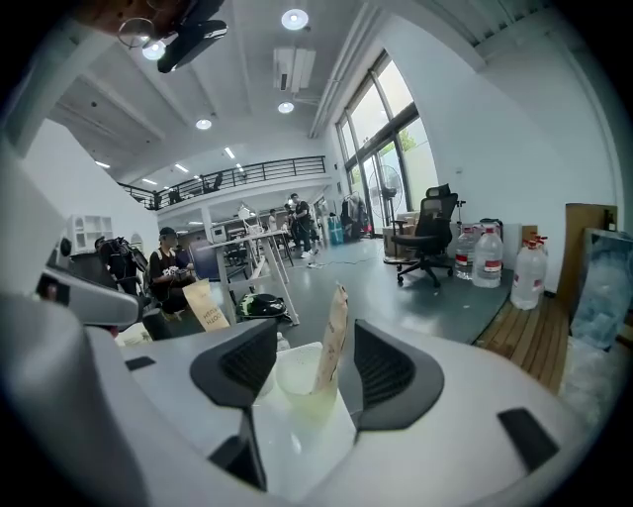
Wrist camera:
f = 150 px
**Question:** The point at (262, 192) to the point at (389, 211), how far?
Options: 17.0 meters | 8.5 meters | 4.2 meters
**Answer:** 4.2 meters

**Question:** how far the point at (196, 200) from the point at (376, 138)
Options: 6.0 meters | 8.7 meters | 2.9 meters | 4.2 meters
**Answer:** 6.0 meters

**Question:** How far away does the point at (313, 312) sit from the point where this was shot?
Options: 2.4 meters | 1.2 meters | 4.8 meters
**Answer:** 1.2 meters

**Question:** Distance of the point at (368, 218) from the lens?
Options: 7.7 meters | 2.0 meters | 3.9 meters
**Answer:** 3.9 meters

